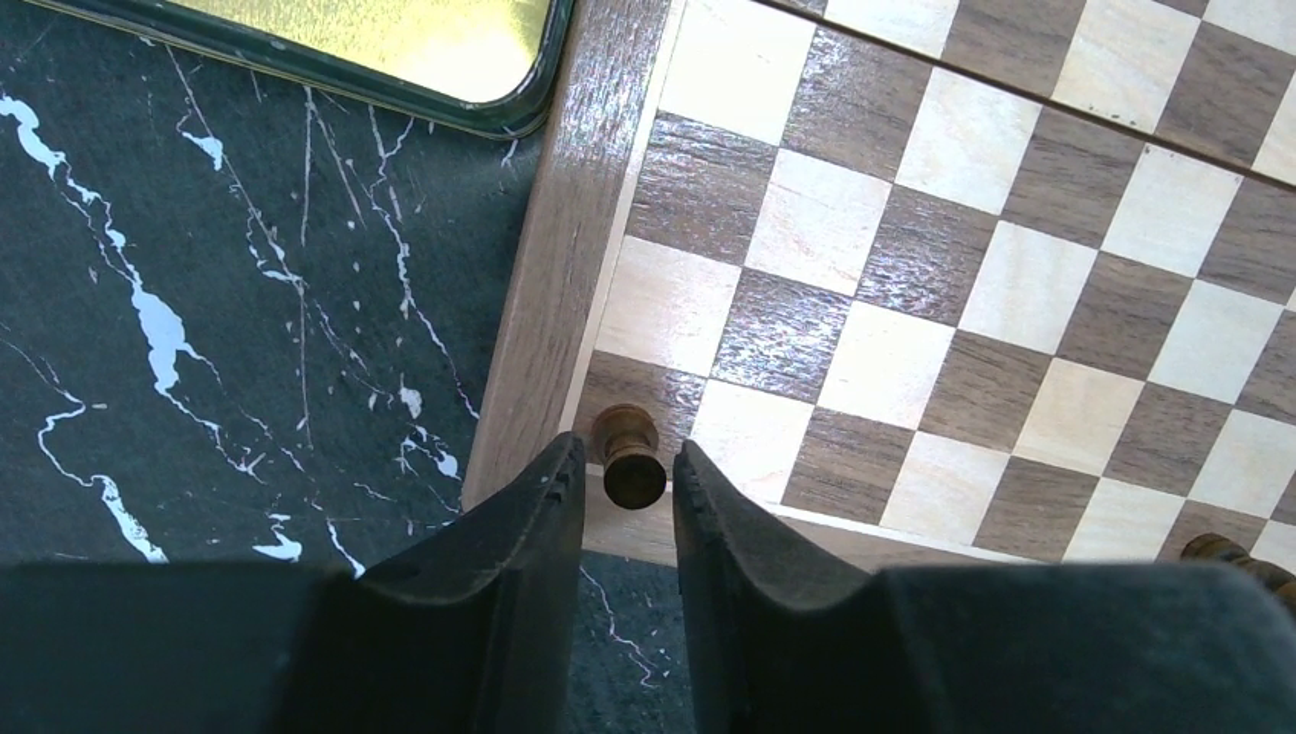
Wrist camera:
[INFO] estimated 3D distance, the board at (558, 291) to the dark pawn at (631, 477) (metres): 0.05
